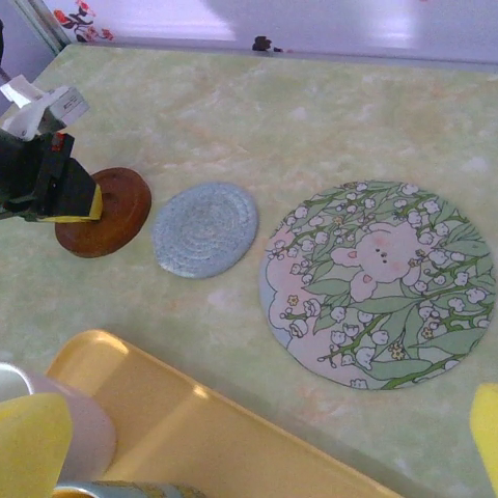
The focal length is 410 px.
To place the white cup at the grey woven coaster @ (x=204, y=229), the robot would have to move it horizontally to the right in the image.
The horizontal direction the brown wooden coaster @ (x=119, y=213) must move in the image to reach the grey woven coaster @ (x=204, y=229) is right.
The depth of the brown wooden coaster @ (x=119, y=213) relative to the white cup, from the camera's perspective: farther.
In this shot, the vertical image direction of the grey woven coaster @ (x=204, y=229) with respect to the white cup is up.
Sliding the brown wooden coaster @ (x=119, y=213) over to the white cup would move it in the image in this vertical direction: down.
